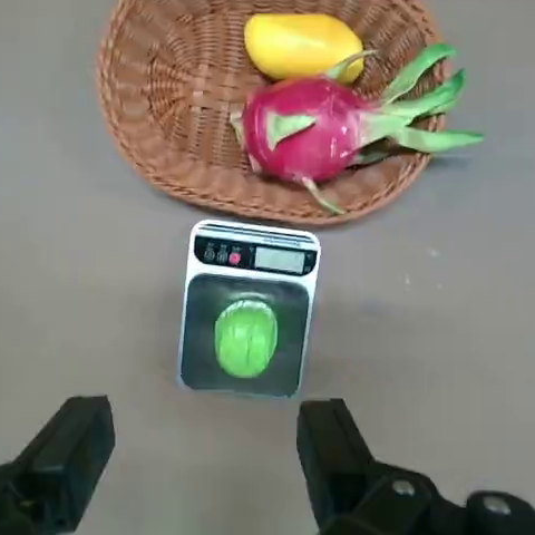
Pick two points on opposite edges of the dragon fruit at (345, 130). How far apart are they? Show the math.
Real size ≈ 20.6 cm
Edges: (255, 171), (464, 78)
Size in the image = √((464 − 255)² + (171 − 78)²) = 229 px
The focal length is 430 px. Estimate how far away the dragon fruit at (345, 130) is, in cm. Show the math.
Depth = focal length × real size ÷ size in the image = 430 × 20.6 ÷ 229 = 38.7 cm
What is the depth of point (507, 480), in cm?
52.8
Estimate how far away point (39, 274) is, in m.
0.526
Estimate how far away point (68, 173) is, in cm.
50.6
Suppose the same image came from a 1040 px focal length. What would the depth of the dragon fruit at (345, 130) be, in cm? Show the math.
Depth = focal length × real size ÷ size in the image = 1040 × 20.6 ÷ 229 = 93.6 cm
